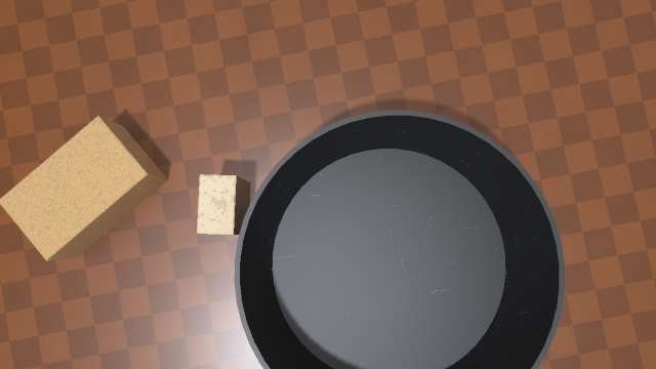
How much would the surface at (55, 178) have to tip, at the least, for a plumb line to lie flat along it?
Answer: 90 degrees
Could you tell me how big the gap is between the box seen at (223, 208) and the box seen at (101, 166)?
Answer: 39 millimetres
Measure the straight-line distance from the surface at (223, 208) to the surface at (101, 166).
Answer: 93 millimetres
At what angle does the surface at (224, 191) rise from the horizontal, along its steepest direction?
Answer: 0 degrees
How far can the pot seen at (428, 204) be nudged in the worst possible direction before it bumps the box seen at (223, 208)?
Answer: 8 millimetres
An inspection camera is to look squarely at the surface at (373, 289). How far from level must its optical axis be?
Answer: 90 degrees
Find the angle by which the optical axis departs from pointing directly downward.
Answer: 4 degrees
